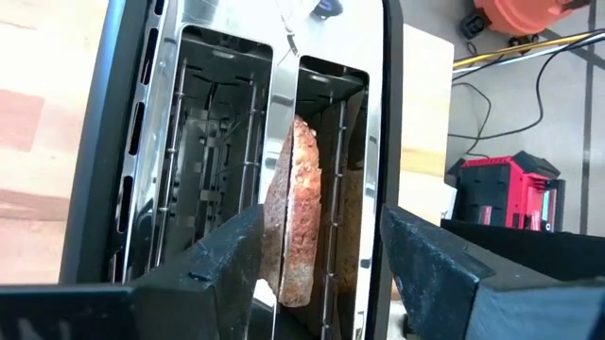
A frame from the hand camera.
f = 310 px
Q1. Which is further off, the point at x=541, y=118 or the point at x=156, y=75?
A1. Farther: the point at x=541, y=118

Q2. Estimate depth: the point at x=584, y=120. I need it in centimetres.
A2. 235.7 cm, roughly.

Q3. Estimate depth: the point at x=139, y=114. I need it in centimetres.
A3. The depth is 11.1 cm.

